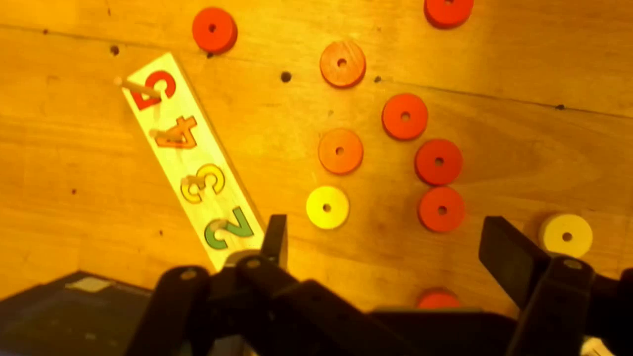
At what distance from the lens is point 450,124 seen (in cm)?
29.5

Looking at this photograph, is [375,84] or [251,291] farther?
[375,84]

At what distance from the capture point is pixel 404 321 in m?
0.091

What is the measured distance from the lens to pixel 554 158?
0.288 m

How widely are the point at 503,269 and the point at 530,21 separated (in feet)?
0.759

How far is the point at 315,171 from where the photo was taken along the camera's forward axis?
311mm

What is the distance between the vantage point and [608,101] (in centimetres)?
28.0

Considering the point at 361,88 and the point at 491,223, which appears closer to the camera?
the point at 491,223

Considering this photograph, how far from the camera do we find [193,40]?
0.316 m

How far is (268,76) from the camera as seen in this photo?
0.310 metres

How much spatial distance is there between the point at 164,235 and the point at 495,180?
0.290 meters

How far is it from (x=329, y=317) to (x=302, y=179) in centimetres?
23.1

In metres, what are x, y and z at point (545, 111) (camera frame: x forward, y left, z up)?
(0.286, -0.179, 0.054)

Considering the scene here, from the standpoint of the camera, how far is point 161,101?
31.0cm

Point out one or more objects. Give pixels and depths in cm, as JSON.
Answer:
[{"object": "yellow disc", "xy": [328, 218], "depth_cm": 30.2}, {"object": "peg board", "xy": [193, 153], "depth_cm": 31.0}]

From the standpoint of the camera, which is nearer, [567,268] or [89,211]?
[567,268]

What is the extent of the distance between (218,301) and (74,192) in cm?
30.3

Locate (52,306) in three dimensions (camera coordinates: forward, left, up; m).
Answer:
(0.272, 0.199, -0.095)
